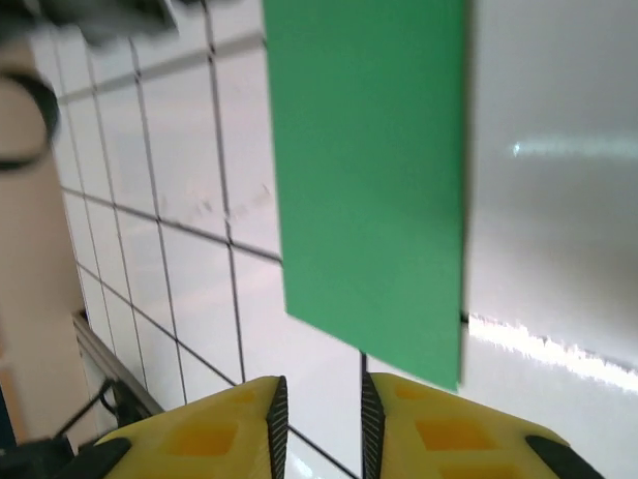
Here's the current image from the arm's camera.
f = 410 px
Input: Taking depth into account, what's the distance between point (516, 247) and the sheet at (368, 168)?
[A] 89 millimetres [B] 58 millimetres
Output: [B]
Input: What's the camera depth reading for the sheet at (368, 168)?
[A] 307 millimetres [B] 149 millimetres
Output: [B]
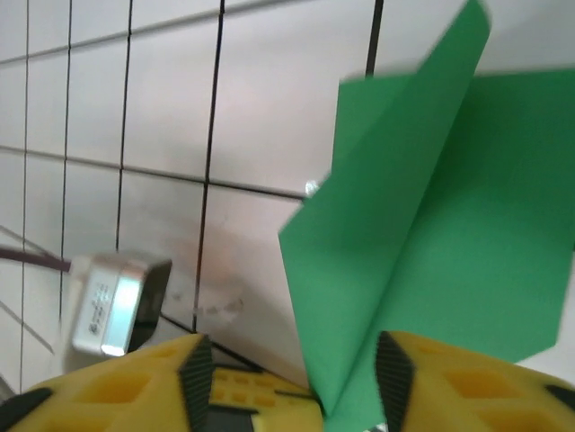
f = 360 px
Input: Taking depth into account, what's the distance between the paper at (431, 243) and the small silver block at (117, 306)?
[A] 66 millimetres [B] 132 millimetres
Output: [B]
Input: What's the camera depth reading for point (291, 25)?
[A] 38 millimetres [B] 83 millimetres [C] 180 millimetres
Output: [C]
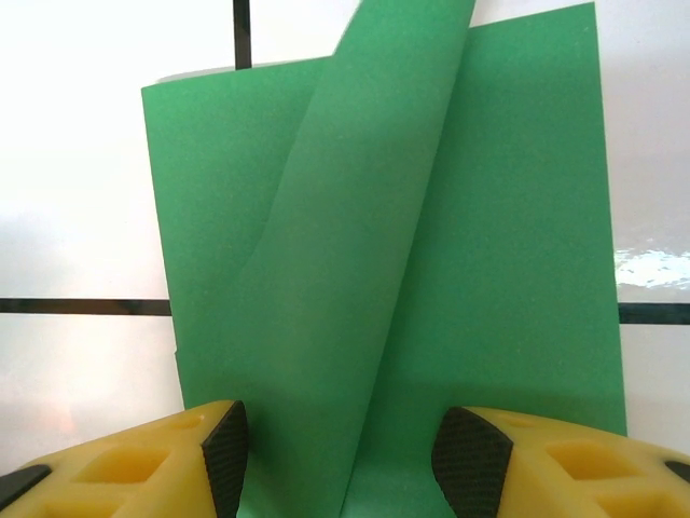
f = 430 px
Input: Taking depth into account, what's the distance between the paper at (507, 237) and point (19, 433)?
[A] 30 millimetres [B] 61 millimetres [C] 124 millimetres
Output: [C]
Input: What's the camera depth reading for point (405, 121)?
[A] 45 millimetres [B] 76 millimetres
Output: [B]
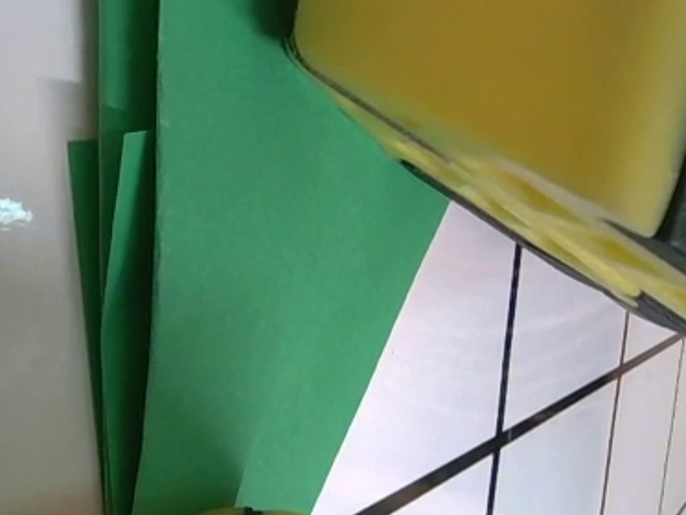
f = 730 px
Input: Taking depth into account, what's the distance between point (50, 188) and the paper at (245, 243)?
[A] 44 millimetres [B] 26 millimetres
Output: [B]
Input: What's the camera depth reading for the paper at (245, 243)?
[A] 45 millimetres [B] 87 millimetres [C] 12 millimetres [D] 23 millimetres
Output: [B]
